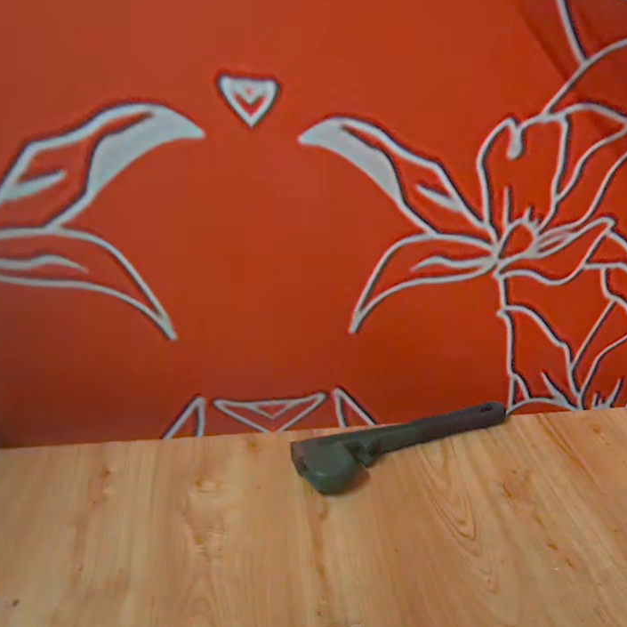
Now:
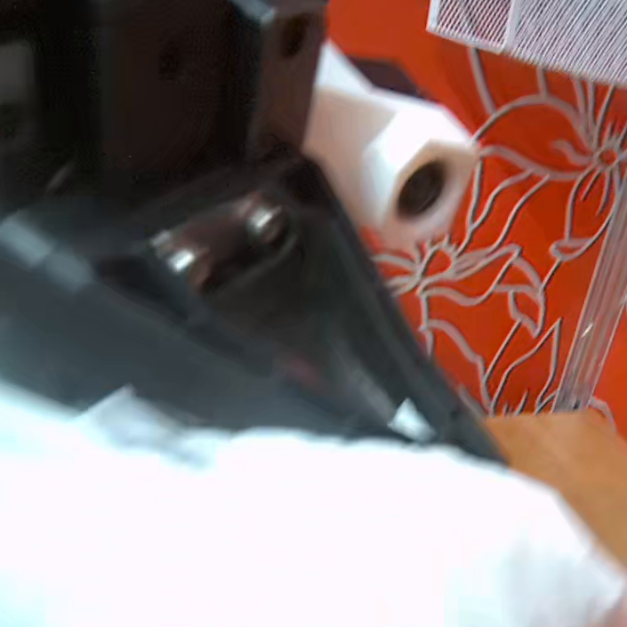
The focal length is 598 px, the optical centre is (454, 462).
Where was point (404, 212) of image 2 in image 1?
moved
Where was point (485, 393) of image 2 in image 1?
[572, 382]
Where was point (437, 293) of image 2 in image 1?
[516, 274]
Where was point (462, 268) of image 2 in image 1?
[546, 245]
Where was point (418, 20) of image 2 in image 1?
out of view
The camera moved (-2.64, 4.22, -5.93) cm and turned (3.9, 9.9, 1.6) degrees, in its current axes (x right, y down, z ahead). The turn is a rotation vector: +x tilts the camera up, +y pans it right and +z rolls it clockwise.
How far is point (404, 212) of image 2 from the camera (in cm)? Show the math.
In image 1: it moved, so can't triangulate
Estimated depth ≈ 15.4 cm
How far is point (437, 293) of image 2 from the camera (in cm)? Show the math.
In image 1: (516, 274)
Lens distortion: small, but non-square pixels can throw off triangulation
Estimated depth ≈ 69.5 cm
